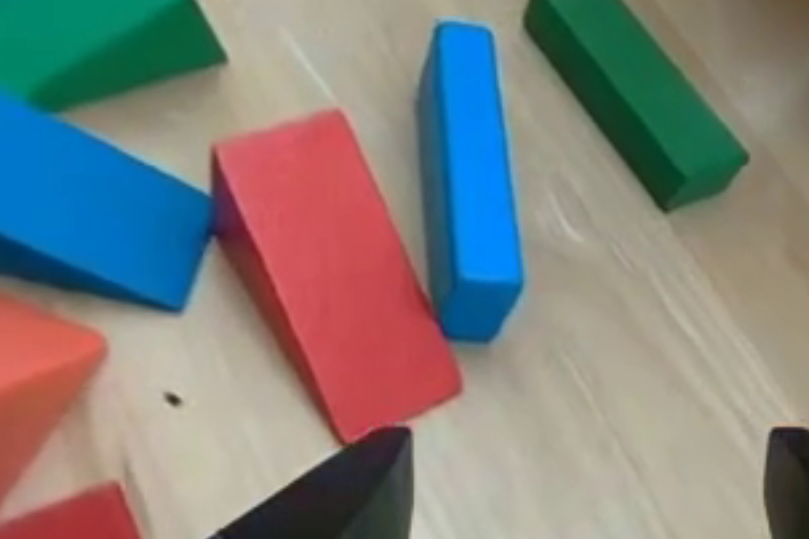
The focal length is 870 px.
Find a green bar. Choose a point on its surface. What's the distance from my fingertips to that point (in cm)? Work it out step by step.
Where the fingertips would meet: pixel (592, 452), depth ≈ 10.9 cm
Green bar: pixel (682, 153), depth ≈ 22.1 cm
Ahead = object depth − fingertip depth = 22.1 − 10.9 = 11.2 cm
Right of the fingertips ≈ 3.4 cm
Down from the fingertips ≈ -5.7 cm
Straight-line distance = √(ahead² + right² + down²) = √(11.2² + 3.4² + (-5.7)²) = 13.0 cm
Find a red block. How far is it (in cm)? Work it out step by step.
Position in the image: (308, 236)
Opposite edges: (260, 305), (401, 242)
Size in pixels = √((401 − 260)² + (305 − 242)²) = 154 px
Actual size ≈ 3.1 cm
Distance = focal length × actual size ÷ size in pixels = 870 × 3.1 ÷ 154 = 17.5 cm
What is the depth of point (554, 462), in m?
0.180
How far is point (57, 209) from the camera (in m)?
0.166
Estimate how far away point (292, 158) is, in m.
0.172
